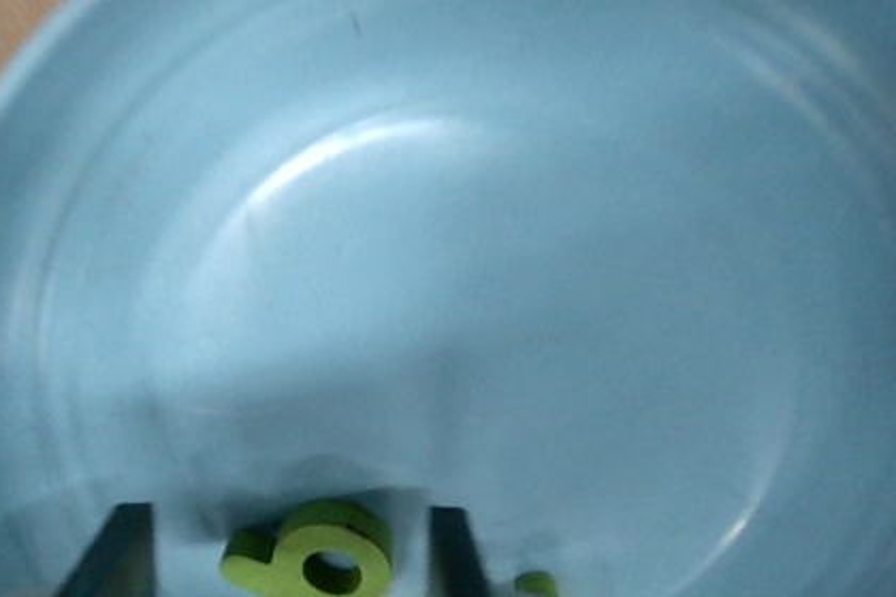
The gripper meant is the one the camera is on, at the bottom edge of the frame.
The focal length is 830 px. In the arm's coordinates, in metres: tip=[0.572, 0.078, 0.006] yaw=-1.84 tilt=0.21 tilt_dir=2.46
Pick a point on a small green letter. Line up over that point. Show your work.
Small green letter: at (314, 561)
Spot straight below the gripper: (288, 576)
Error right in the picture ~ 0.005 m
Error up in the picture ~ 0.000 m
Picture right, in the arm's axes = (cos(yaw), sin(yaw)) = (cos(-1.84), sin(-1.84)) = (-0.266, -0.964)
Picture up, in the arm's axes = (-sin(yaw), cos(yaw)) = (0.964, -0.266)
Move = error right * picture right + error up * picture up = 0.005 * (-0.266, -0.964) + 0.000 * (0.964, -0.266) = (-0.001, -0.005) m
Target = tip + move = (0.572, 0.078) + (-0.001, -0.005) = (0.571, 0.073) m
Length of the move = sqrt((-0.001)**2 + (-0.005)**2) = 0.005 m
Lined up to begin with (within 0.02 m)? 0.005 < 0.02, so yes
